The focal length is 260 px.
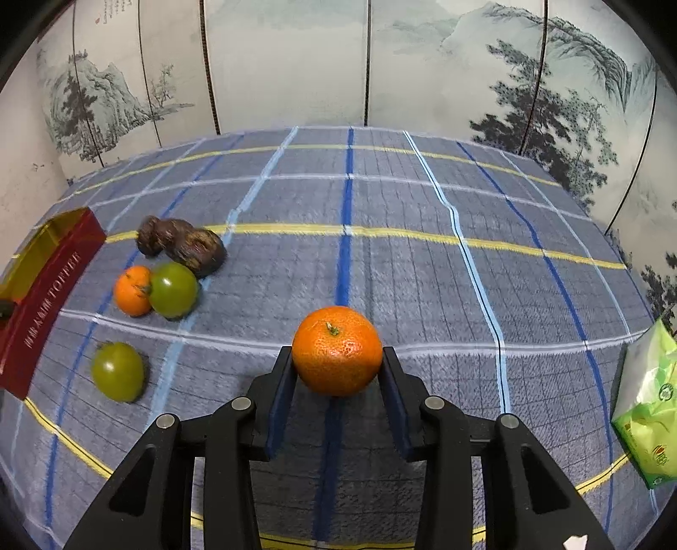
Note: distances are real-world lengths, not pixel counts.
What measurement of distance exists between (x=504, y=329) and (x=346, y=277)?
0.118 metres

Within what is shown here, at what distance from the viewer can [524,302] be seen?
0.164m

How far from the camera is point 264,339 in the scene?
0.491ft

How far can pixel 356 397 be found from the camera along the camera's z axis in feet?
0.415

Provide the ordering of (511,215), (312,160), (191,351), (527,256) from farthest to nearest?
(312,160) → (511,215) → (527,256) → (191,351)

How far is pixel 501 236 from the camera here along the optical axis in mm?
217

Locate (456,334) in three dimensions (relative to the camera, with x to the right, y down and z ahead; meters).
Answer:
(0.076, 0.030, 0.149)

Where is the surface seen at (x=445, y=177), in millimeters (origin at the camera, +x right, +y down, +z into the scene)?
(140, -140, 292)

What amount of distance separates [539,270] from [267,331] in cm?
23.7

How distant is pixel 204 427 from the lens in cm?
6.7

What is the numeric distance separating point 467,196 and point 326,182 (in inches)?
6.52

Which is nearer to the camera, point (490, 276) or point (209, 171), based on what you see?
point (490, 276)

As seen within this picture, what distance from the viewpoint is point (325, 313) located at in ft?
0.368

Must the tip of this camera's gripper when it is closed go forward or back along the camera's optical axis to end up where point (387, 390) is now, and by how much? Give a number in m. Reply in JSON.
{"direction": "back", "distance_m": 0.037}

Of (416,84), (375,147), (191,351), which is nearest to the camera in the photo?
(191,351)

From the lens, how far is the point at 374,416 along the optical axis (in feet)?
0.391

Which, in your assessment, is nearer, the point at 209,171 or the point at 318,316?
the point at 318,316

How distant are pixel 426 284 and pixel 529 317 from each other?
88 millimetres

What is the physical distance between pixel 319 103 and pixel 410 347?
78.3cm

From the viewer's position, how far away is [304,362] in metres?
0.102

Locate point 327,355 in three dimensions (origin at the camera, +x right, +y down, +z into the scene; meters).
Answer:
(-0.003, 0.026, 0.099)

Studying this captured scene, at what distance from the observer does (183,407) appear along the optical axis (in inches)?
4.67

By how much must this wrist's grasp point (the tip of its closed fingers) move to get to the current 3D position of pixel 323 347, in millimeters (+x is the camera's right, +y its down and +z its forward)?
(-6, -13, -29)

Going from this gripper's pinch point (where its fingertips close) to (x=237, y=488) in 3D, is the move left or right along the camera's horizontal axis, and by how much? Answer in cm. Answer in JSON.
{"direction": "left", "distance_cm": 2.4}

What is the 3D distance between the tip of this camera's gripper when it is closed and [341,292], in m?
0.054

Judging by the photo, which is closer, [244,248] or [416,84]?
[244,248]

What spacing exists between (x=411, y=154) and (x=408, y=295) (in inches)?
10.72
